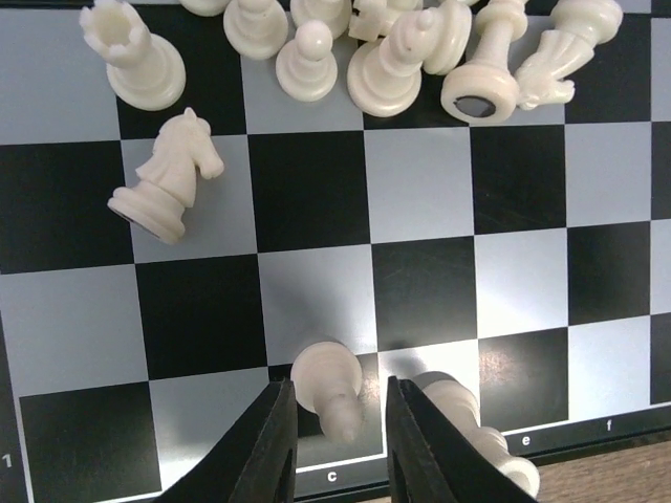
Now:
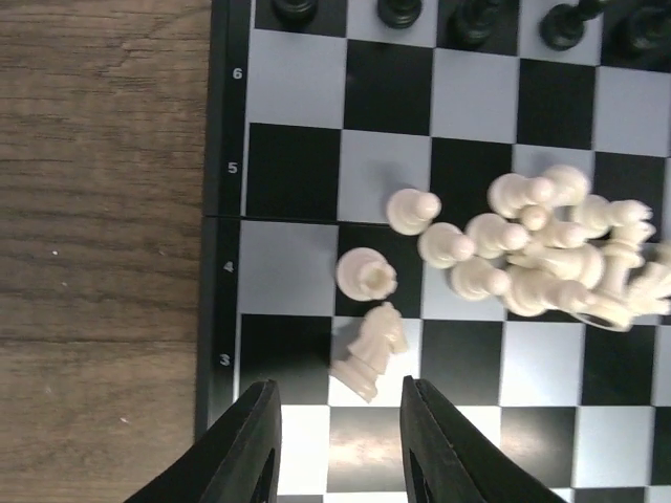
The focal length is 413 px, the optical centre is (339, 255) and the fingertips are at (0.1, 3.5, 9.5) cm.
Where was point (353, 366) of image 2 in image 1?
[141, 191]
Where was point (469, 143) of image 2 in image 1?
out of view
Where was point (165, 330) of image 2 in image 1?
out of view
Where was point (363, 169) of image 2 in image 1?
out of view
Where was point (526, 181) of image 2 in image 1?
out of view
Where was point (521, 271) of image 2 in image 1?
[368, 48]
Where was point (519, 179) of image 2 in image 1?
out of view
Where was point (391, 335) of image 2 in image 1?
[193, 146]
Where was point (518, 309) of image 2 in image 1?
[372, 103]
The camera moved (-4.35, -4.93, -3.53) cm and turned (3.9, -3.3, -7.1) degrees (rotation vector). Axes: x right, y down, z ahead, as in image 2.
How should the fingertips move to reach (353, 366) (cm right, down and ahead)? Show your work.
In image 1: (141, 191)
Lens distortion: small
Corrected for the turn = (141, 191) rotated by (-3.9, 3.3, 7.1) degrees = (179, 199)
Disparity in x = 179 − 353 = -174 px
Pixels from centre = 179 − 339 = -160 px
Depth = (focal length × move right − pixels from centre × move ahead) / disparity = (413 × (-4.35) − (-160) × (-3.53)) / (-174) = (-1796.55 − 564.8) / (-174) = -2361.35 / (-174) = 13.6 cm
Right of the camera = (x − centre x) × depth / focal length = (353 − 339) × 13.6 / 413 = 0.5 cm
Down from the camera = (y − centre y) × depth / focal length = (366 − 255) × 13.6 / 413 = 3.7 cm
From the fingertips = (right, down, depth) − fingertips = (0.5, 3.7, 13.6) − (0.1, 3.5, 9.5) = (0.4, 0.2, 4.1) cm
Between the fingers? no
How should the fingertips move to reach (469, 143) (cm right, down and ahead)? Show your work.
In image 1: out of view, so can't triangulate
Depth by eye ≈ 14.7 cm
Right of the camera = (x − centre x) × depth / focal length = (469 − 339) × 14.7 / 413 = 4.6 cm
Down from the camera = (y − centre y) × depth / focal length = (143 − 255) × 14.7 / 413 = -4.0 cm
From the fingertips = (right, down, depth) − fingertips = (4.6, -4.0, 14.7) − (0.1, 3.5, 9.5) = (4.5, -7.5, 5.2) cm
Between the fingers? no
